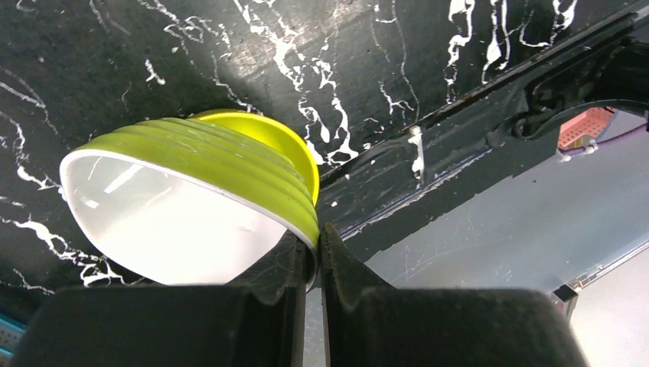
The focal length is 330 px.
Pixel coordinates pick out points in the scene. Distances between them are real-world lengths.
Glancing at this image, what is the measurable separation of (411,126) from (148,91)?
8.19 inches

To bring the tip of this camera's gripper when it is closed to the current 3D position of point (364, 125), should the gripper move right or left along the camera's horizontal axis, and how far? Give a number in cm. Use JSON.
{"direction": "right", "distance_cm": 4.1}

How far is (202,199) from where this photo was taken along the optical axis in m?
0.166

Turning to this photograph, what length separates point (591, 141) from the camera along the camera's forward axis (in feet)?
1.342

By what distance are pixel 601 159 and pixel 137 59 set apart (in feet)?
1.805

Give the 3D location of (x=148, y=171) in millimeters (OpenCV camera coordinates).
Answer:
(-77, -7, 149)

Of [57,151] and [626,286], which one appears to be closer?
[57,151]

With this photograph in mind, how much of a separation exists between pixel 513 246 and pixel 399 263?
205 millimetres

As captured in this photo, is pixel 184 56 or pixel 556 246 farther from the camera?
pixel 556 246

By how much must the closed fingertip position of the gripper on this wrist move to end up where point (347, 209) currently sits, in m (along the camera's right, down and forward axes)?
(0.030, 0.004, 0.169)

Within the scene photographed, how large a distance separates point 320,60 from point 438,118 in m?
0.130

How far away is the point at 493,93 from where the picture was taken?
30.8 cm

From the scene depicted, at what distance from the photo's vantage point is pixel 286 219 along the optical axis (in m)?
0.108

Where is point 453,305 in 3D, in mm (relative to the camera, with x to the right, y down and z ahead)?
(13, 12, 32)

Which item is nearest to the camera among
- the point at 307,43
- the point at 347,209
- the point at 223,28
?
the point at 223,28

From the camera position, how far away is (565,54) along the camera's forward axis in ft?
1.030

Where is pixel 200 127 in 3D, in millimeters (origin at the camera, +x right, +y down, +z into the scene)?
(-44, -22, 123)

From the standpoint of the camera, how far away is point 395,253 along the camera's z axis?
383mm

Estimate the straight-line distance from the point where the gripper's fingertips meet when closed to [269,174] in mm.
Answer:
43

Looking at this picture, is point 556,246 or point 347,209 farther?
point 556,246

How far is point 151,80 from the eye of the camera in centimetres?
20.1

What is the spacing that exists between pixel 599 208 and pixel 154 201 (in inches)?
25.21

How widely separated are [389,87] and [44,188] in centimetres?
25.2

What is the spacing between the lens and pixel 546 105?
333mm

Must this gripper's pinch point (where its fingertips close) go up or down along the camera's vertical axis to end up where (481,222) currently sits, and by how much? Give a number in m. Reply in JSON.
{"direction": "down", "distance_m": 0.027}

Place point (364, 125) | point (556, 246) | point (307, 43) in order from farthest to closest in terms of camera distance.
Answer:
1. point (556, 246)
2. point (364, 125)
3. point (307, 43)

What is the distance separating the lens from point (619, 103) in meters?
0.318
